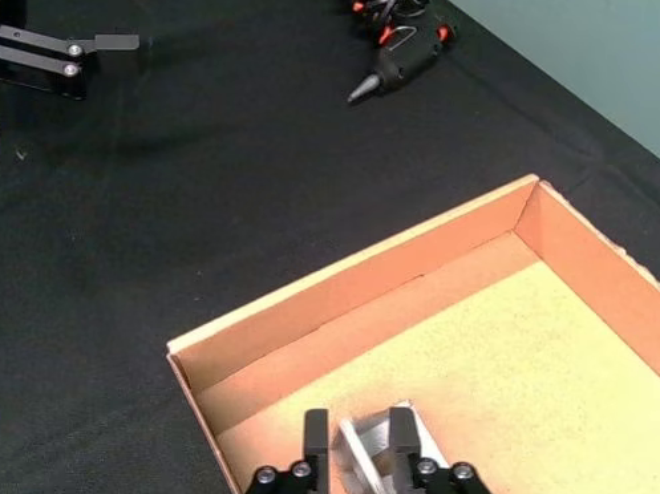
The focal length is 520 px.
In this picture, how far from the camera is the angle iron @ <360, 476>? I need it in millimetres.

About 196 mm

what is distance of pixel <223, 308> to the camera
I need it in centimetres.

About 25.7 cm

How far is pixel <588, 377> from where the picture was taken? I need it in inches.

About 9.8 in

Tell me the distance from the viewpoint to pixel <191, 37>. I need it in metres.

About 0.398 m

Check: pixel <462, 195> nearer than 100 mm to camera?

No

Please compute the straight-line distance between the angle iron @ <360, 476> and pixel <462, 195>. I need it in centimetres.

About 18.2 cm

